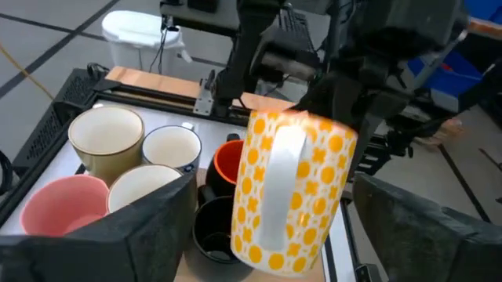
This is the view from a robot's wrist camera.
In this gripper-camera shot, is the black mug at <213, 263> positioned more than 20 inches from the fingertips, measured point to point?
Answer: no
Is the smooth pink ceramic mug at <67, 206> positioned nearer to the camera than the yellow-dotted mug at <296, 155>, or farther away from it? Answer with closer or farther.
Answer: farther
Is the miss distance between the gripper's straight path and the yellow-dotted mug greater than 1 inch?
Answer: no
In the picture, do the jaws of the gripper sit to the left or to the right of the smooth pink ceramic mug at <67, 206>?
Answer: right
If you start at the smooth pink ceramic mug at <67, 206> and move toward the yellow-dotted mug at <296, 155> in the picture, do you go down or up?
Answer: up
